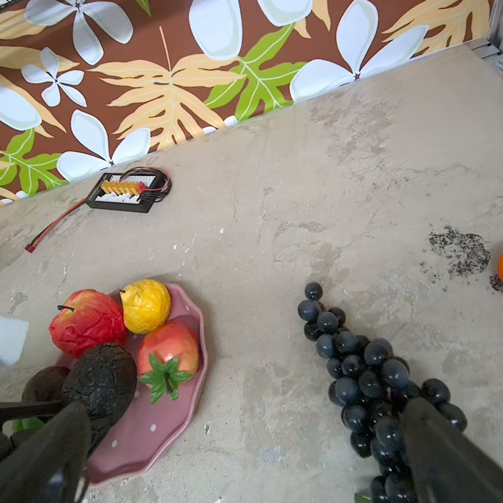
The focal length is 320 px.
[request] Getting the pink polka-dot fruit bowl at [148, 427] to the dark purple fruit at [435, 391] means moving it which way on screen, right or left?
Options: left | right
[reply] right
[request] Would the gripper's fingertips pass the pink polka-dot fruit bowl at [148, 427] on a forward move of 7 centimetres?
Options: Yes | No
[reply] No
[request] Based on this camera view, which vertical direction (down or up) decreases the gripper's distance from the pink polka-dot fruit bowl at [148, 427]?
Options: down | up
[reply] down
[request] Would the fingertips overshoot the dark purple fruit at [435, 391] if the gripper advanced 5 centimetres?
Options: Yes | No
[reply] No
